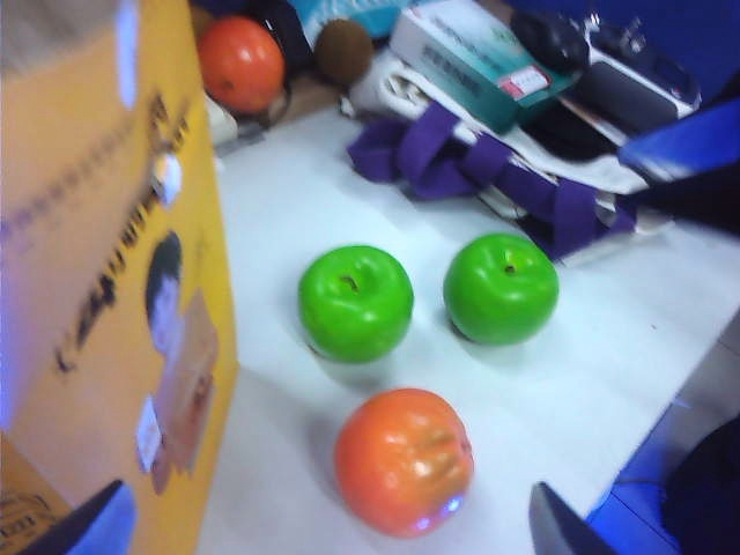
As far as I can tell, the green apple at (500, 280) is 14 inches from the camera.
In reality, the green apple at (500, 280) is 3 inches wide.
